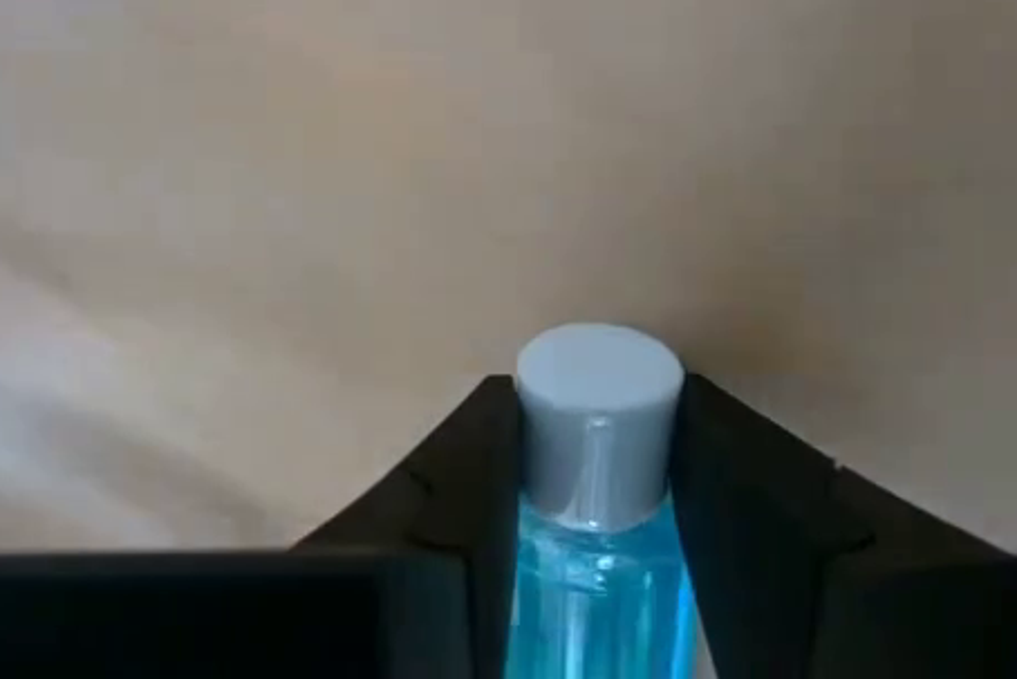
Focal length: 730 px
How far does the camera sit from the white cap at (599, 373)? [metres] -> 0.095 m, roughly.
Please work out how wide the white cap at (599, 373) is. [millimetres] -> I'd say 19 mm.
